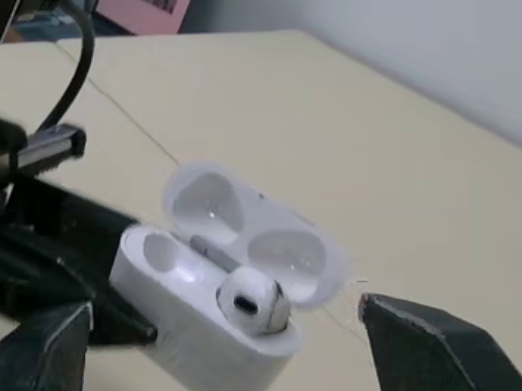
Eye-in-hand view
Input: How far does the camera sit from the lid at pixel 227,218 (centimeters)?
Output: 14.4 cm.
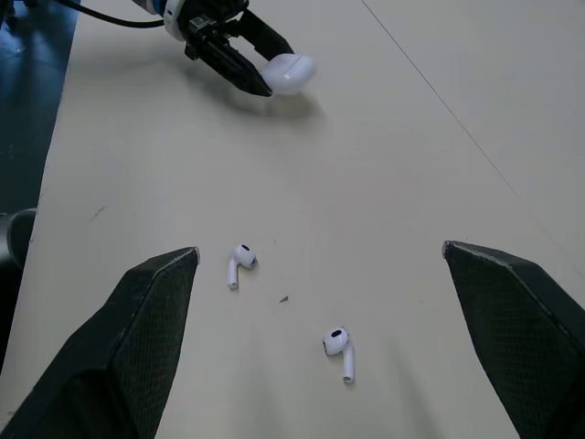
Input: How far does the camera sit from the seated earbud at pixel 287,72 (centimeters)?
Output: 30.9 cm.
